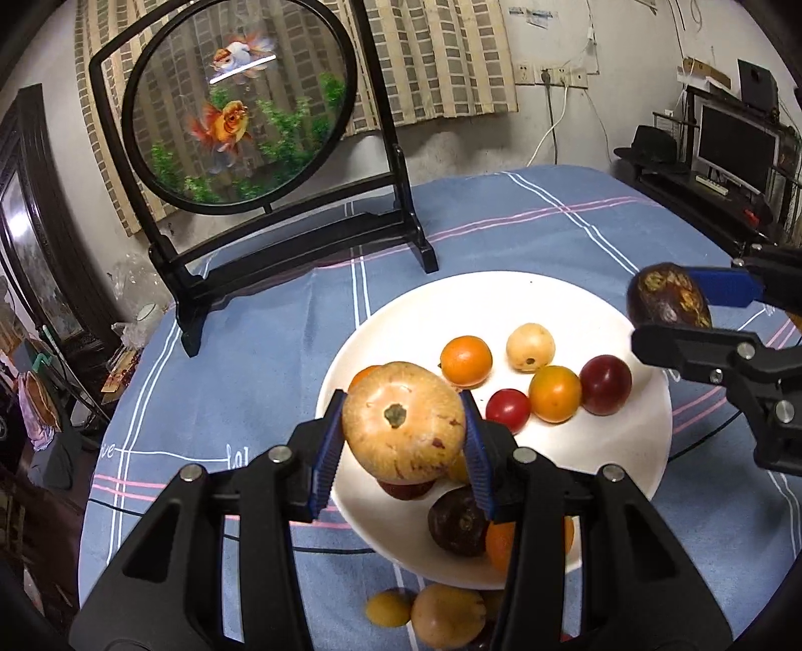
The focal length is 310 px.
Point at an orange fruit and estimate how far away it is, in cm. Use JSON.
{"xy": [466, 358], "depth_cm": 21.1}
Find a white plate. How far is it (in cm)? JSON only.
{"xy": [488, 304], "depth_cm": 27.2}
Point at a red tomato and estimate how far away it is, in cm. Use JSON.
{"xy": [508, 405], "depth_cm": 18.2}
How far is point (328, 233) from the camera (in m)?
0.384
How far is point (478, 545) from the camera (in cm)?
12.4
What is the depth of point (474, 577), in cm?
11.0
